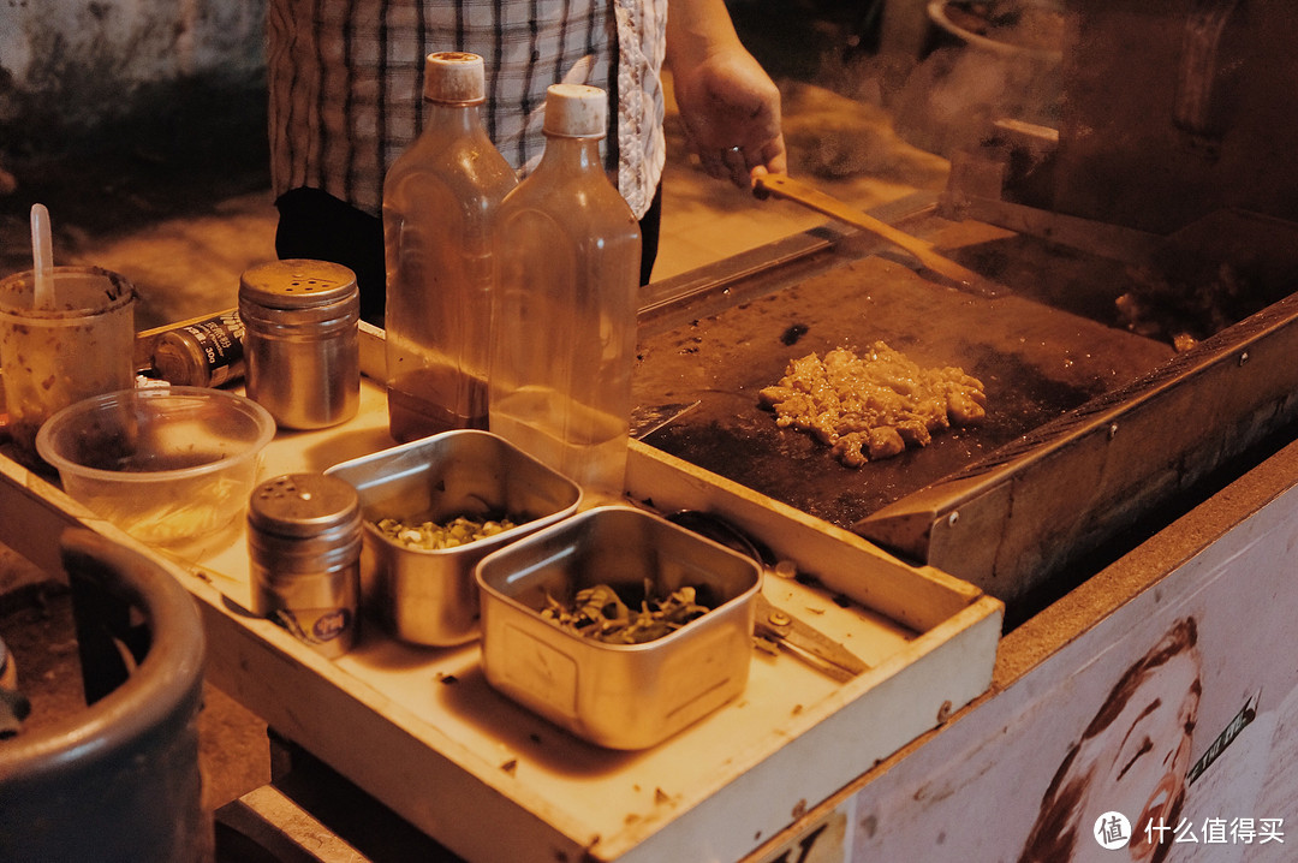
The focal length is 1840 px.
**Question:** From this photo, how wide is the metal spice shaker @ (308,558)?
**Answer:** 55 millimeters

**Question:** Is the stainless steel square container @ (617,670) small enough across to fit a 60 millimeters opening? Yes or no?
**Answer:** No.

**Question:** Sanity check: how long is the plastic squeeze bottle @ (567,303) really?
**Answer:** It's about 218 millimeters long.

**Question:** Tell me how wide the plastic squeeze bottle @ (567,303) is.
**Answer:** I'd say 76 millimeters.

